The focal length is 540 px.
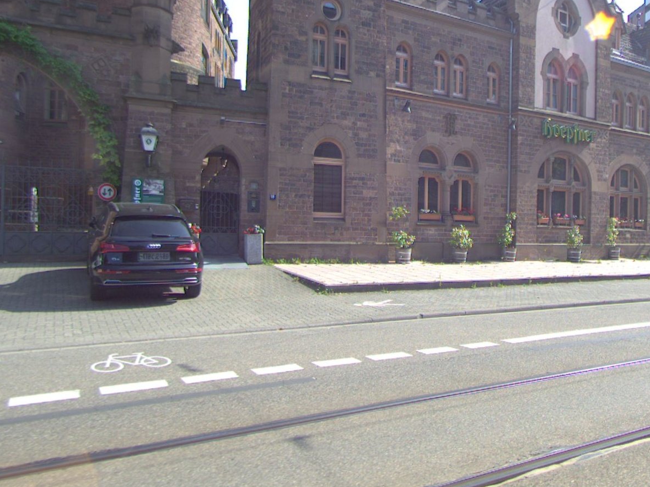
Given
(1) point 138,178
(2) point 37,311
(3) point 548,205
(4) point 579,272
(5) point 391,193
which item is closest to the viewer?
(2) point 37,311

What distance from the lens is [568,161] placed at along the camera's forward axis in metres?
20.1

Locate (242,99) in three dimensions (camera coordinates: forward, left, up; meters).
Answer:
(15.27, 2.26, 3.84)

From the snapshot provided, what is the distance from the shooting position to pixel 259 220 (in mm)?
15405

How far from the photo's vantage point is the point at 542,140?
1916 centimetres

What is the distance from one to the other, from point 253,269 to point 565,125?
1318cm

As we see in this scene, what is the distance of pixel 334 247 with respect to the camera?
1581cm

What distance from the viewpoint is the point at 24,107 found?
28164 millimetres

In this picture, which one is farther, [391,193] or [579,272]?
[391,193]

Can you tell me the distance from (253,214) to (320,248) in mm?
2092

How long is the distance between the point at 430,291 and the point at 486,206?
8.11 meters

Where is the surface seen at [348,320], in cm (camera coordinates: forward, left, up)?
(881, -39, -119)

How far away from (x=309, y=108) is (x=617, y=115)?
1435 cm

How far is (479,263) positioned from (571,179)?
7.47 m

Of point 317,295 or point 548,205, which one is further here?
point 548,205

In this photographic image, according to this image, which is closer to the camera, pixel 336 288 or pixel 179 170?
pixel 336 288

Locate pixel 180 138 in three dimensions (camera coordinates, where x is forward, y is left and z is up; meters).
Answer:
(14.80, 3.80, 2.69)

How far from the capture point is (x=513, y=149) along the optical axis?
1862cm

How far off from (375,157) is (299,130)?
2449 mm

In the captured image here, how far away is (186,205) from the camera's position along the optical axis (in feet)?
48.5

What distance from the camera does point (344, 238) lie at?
1595cm

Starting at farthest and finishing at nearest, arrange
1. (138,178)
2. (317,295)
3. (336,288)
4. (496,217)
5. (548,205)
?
(548,205), (496,217), (138,178), (336,288), (317,295)

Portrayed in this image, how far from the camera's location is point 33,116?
1114 inches
